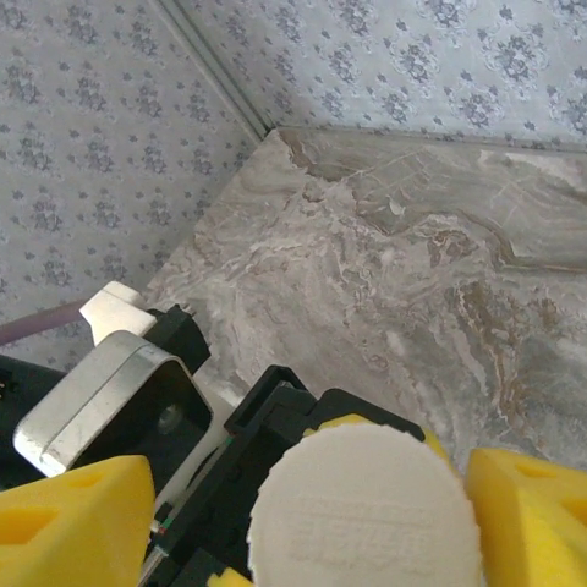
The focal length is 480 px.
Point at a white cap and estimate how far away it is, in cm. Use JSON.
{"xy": [360, 506], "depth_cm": 8.3}
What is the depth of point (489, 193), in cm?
51.0
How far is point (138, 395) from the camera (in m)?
0.124
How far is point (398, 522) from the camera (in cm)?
8.1
